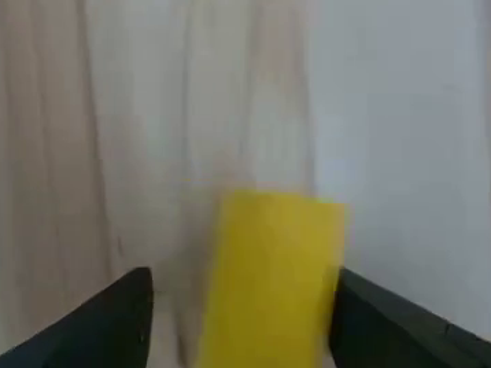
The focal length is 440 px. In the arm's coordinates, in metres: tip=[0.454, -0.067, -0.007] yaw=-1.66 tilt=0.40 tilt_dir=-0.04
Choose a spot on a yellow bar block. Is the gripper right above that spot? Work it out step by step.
Yellow bar block: pixel (266, 311)
Going straight down, the gripper lands at: (236, 288)
Gap right in the picture: about 0.006 m
Gap up in the picture: about -0.003 m
Picture right, in the arm's axes = (cos(yaw), sin(yaw)) = (cos(-1.66), sin(-1.66)) = (-0.089, -0.996)
Picture up, in the arm's axes = (-sin(yaw), cos(yaw)) = (0.996, -0.089)
Move = gap right * picture right + gap up * picture up = 0.006 * (-0.089, -0.996) + (-0.003) * (0.996, -0.089) = (-0.004, -0.006) m
Target = tip + move = (0.454, -0.067) + (-0.004, -0.006) = (0.450, -0.073) m
Length of the move = sqrt((-0.004)^2 + (-0.006)^2) = 0.007 m
Lined up (within 0.02 m)? 0.007 < 0.02, so yes
